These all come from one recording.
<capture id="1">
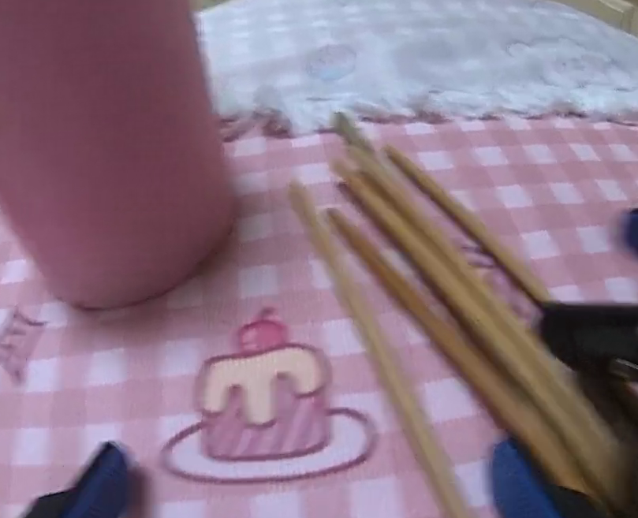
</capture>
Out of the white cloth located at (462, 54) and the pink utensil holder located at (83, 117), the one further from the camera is the white cloth.
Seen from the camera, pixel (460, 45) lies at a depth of 25 cm.
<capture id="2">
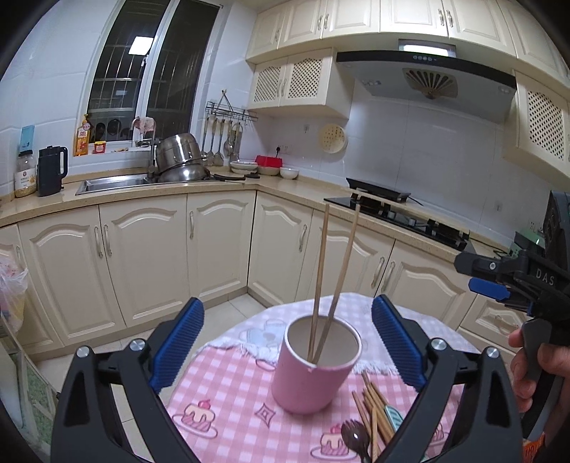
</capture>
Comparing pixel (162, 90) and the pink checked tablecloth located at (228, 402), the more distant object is pixel (162, 90).
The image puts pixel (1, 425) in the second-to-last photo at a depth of 12 cm.
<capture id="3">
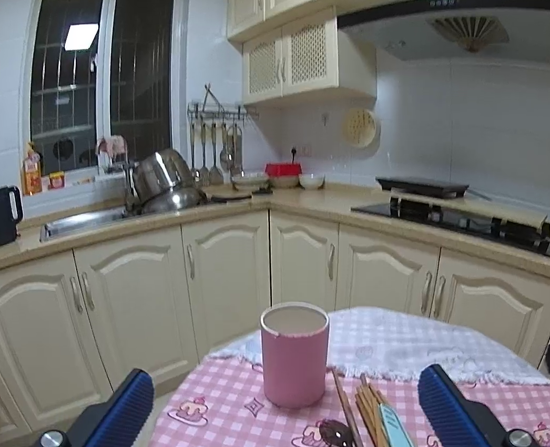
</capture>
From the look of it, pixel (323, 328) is 34 cm from the camera.
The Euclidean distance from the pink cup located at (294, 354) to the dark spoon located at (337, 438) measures 11 cm.
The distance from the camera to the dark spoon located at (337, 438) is 29 cm.
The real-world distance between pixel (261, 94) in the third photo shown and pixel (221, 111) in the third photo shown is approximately 25 cm.
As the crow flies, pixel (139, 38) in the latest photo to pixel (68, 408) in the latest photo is 187 cm.
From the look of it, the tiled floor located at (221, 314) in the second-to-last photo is 125 cm from the camera.
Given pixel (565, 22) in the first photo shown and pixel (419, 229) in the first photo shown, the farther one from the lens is pixel (565, 22) in the first photo shown.
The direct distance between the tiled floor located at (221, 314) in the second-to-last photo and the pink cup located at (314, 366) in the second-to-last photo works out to 123 cm.
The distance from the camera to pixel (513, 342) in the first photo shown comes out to 12 cm.
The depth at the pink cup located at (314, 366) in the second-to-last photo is 16 cm.
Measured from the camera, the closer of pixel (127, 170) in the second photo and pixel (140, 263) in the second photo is pixel (140, 263) in the second photo.
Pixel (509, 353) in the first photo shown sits 12 cm from the camera.
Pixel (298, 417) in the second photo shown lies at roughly 19 cm from the camera.
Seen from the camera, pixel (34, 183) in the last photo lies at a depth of 125 cm.
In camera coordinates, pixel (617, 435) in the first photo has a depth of 10 cm.
